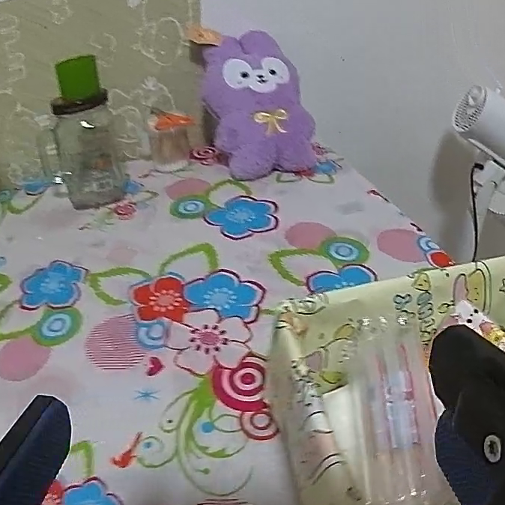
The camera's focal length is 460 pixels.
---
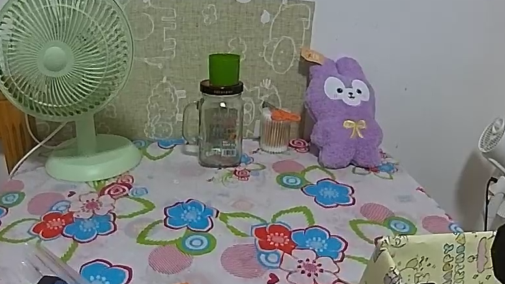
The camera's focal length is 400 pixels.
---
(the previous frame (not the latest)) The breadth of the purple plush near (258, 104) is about 12.1 centimeters.
